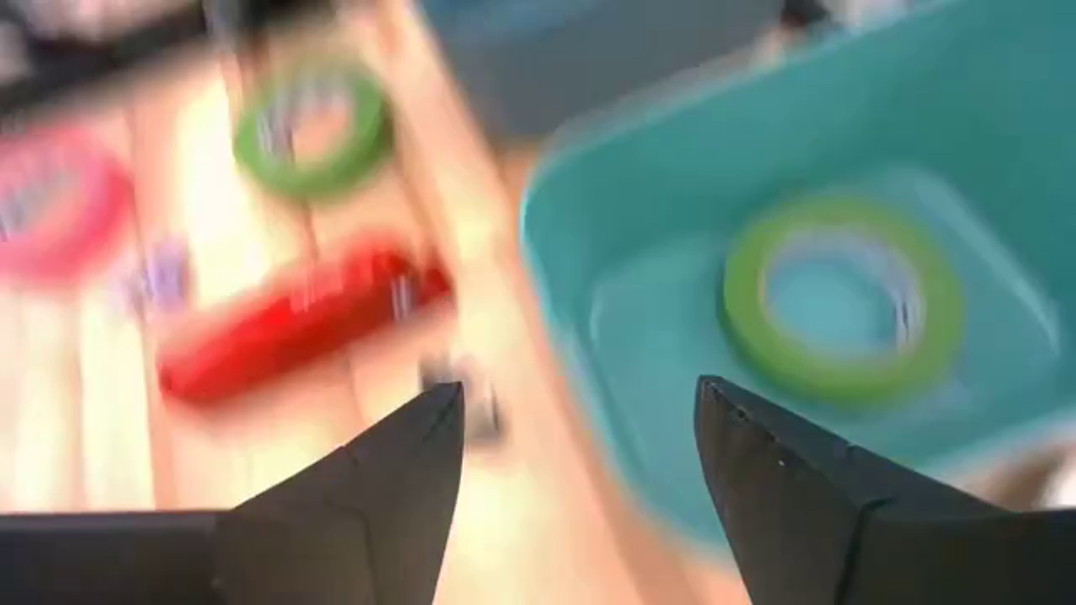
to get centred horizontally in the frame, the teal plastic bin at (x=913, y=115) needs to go left.
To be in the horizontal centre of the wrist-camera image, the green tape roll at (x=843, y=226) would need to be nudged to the left.
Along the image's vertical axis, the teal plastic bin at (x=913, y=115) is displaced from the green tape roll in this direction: up.
